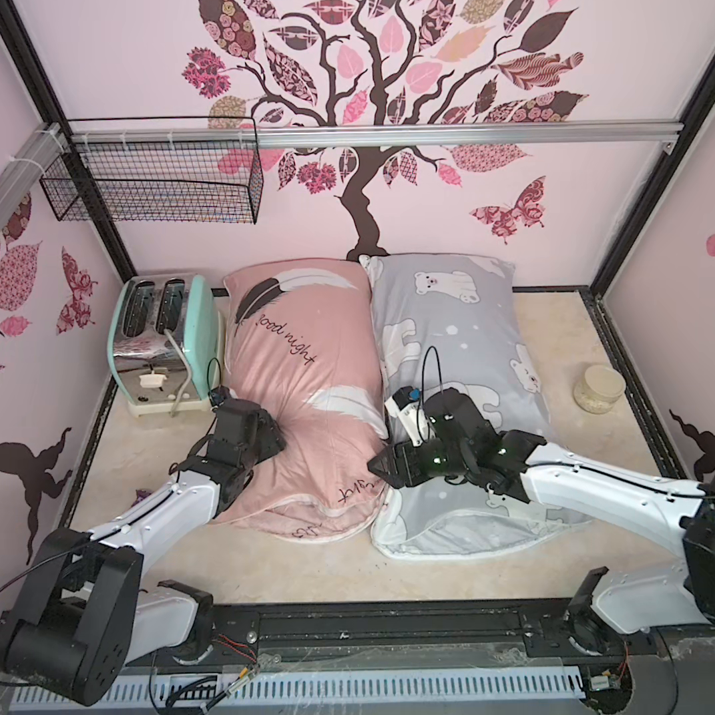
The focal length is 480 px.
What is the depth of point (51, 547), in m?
0.44
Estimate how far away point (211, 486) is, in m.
0.61
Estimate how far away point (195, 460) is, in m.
0.67
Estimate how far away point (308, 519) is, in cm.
87.3
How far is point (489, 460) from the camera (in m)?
0.64
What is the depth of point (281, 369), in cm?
91.5
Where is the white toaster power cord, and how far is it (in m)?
(183, 388), 0.940 m
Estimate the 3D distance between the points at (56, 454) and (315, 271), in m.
0.64
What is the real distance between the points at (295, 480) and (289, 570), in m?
0.15
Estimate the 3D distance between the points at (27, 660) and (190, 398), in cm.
58.1
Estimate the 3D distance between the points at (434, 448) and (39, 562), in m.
0.50
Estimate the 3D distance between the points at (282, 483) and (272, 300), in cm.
38.0
